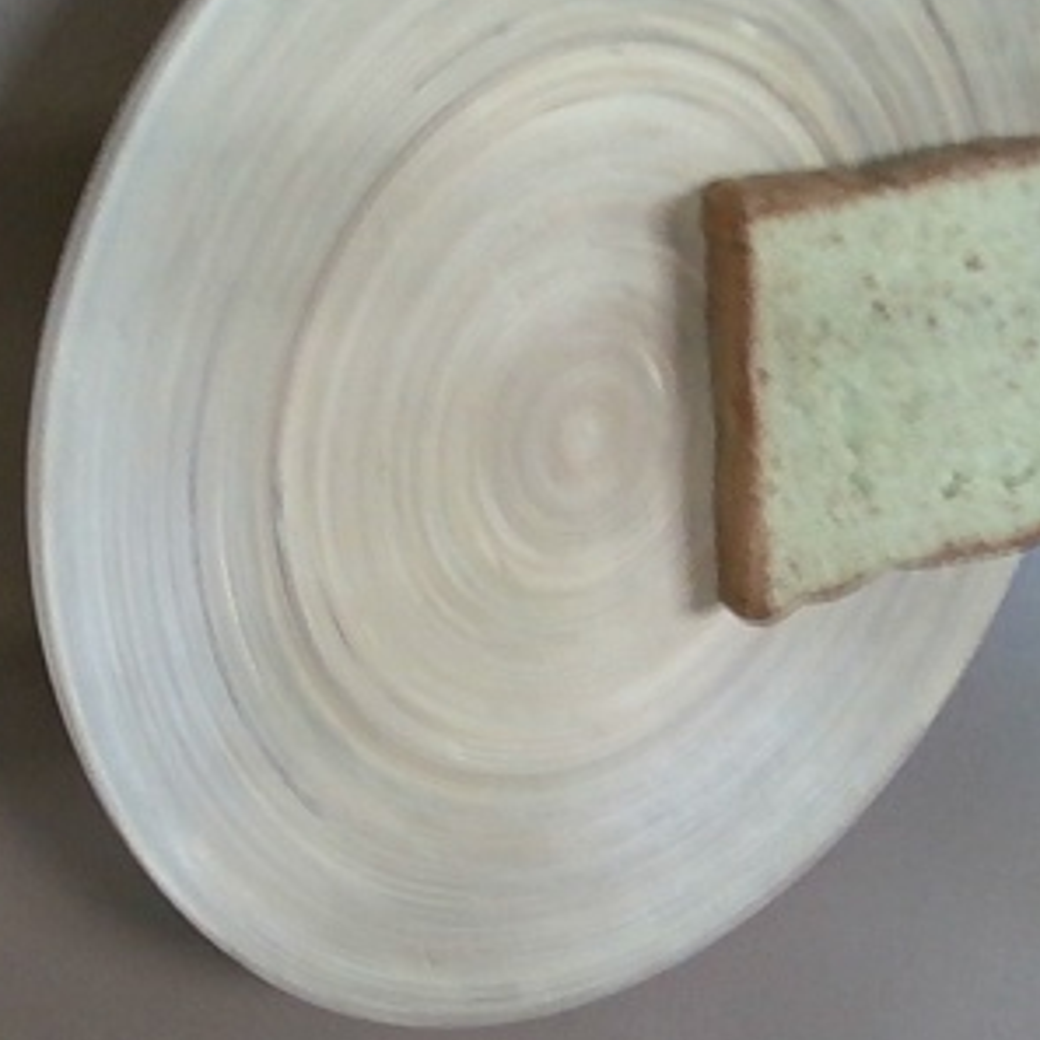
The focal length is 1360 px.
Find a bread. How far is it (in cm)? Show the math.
Pixel: (961, 337)
Edges: (953, 147), (979, 556)
Size in the image = √((979 − 953)² + (556 − 147)²) = 410 px
Physical size ≈ 11.2 cm
Depth = focal length × physical size ÷ size in the image = 1360 × 11.2 ÷ 410 = 37.2 cm
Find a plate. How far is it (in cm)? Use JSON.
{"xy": [421, 712], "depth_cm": 33.6}
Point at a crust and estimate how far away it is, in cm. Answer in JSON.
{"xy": [733, 204], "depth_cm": 32.0}
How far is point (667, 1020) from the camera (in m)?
0.468
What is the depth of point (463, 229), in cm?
29.7
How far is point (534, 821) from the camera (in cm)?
36.5
